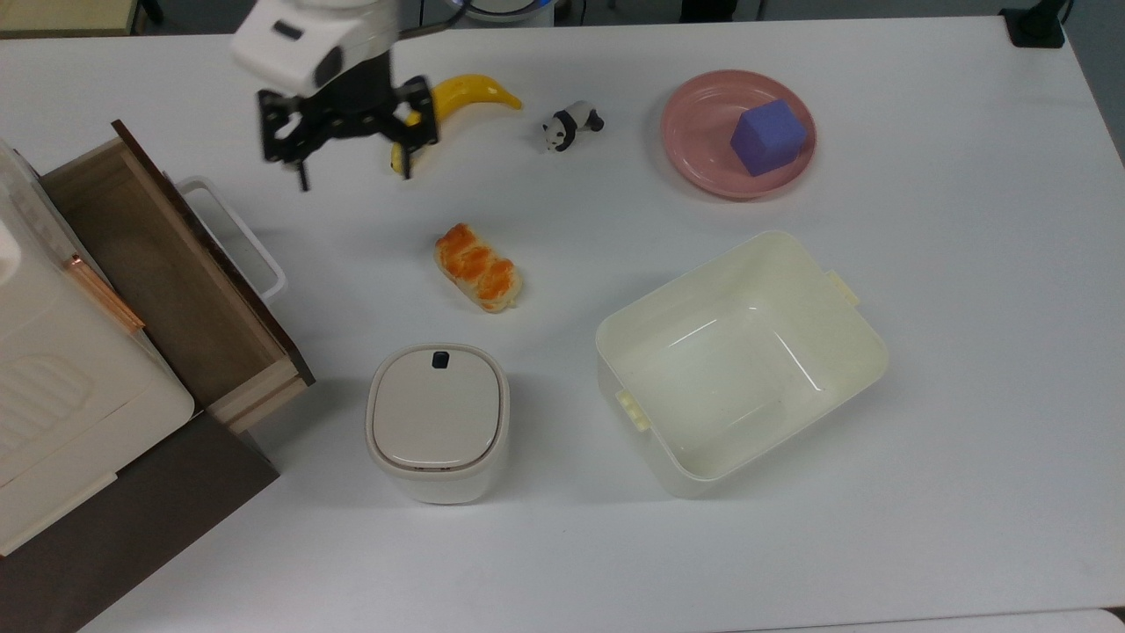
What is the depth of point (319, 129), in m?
0.649
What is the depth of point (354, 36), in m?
0.544
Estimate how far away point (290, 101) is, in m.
0.636
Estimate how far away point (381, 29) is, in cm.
56.2
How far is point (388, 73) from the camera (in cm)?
61.4
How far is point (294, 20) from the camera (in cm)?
53.4
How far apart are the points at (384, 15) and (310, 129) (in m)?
0.158
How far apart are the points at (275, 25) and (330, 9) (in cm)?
4.0
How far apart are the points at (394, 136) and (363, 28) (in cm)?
14.3
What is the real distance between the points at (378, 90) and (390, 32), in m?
0.054
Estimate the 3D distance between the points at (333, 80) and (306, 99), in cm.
4.2
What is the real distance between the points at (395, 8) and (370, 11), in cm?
3.0
